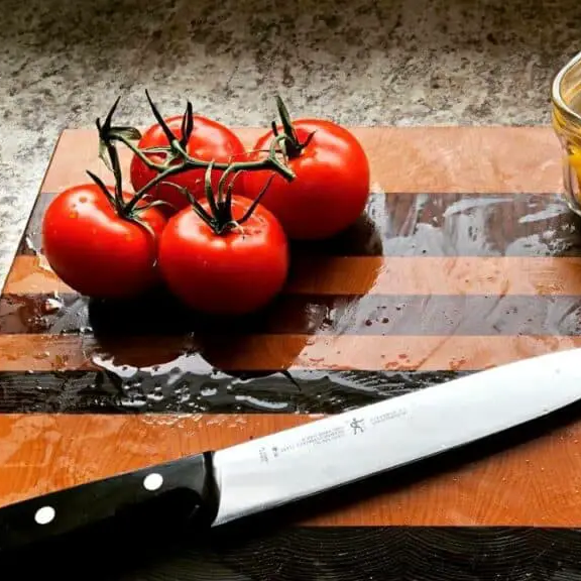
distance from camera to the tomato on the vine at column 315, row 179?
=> 70.9 centimeters
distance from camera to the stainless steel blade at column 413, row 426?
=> 65.7 centimeters
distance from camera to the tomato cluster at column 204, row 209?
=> 68.7 centimeters
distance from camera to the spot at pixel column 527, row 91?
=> 94.3 centimeters
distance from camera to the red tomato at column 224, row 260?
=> 67.4 centimeters
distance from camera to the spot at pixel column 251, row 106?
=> 94.1 centimeters
